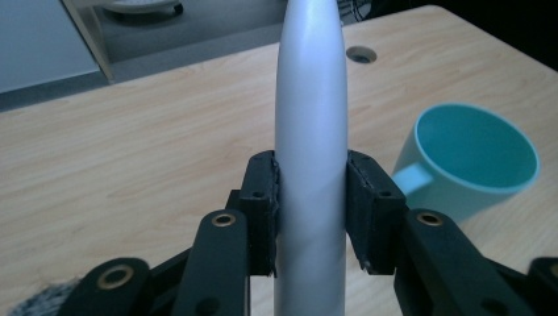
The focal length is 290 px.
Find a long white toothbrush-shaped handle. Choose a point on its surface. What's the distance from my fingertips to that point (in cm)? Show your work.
Where the fingertips would meet: pixel (305, 174), depth ~ 11.2 cm
Long white toothbrush-shaped handle: pixel (311, 132), depth ~ 8.8 cm
Forward = object depth - fingertip depth = 8.8 - 11.2 = -2.4 cm
Right of the fingertips ~ 0.0 cm
Down from the fingertips ~ -1.4 cm
Total distance = sqrt(forward**2 + right**2 + down**2) = sqrt((-2.4)**2 + 0.0**2 + (-1.4)**2) = 2.8 cm
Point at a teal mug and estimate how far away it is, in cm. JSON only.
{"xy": [469, 161], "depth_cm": 25.8}
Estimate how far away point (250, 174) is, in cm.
8.6
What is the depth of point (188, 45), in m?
1.45
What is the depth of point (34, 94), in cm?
119.3
